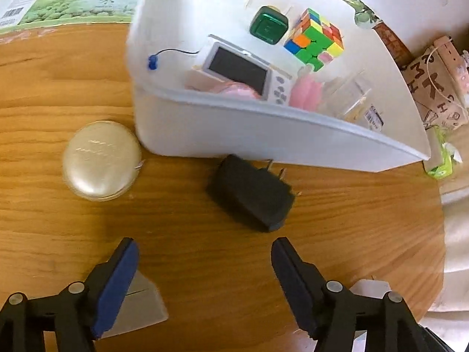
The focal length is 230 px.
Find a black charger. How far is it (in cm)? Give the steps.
Position in the image: (250, 191)
Endpoints: (236, 217), (268, 169)
Size in the image = sqrt((268 - 236)^2 + (217 - 169)^2) = 58 px
Actual size: about 4.1 cm
Distance from the camera = focal length * actual size / size in the image = 230 * 4.1 / 58 = 16.3 cm
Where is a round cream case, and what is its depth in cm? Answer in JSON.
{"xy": [102, 159], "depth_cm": 13.3}
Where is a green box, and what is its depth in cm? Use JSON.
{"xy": [268, 23], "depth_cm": 20.4}
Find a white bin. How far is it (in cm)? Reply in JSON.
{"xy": [239, 127], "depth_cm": 11.3}
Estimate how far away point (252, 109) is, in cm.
9.0
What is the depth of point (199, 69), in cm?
15.9
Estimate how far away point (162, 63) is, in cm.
18.0
